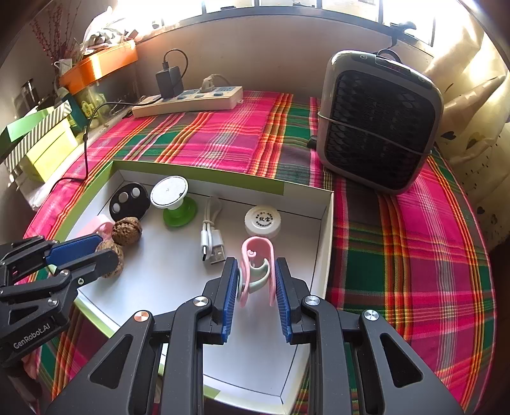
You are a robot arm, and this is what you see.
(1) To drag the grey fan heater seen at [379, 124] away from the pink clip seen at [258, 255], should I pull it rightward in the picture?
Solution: Yes.
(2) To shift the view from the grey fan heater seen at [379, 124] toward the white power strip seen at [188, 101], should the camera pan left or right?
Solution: Left.
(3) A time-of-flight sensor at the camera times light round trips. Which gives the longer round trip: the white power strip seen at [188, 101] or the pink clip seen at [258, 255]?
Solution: The white power strip.
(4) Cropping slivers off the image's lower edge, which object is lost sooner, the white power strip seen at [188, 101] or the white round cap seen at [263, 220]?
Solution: The white round cap.
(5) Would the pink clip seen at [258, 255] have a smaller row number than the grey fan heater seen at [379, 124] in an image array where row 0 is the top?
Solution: No.
